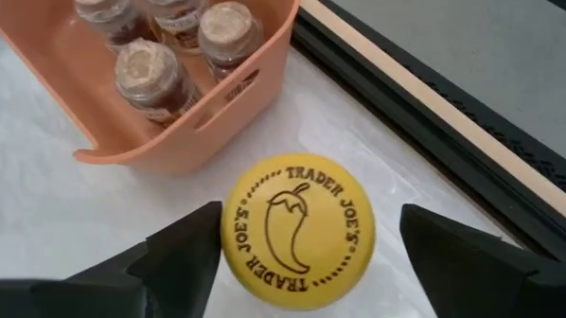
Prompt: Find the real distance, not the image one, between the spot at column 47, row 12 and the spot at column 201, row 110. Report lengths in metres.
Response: 0.208 m

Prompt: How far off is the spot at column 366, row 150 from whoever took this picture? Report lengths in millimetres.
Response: 210 mm

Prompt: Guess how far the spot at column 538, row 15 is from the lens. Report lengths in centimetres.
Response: 121.4 cm

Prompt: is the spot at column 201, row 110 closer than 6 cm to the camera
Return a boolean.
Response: false

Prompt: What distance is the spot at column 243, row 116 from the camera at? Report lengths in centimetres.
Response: 18.9 cm

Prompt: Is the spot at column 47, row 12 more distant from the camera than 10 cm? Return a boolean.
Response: true

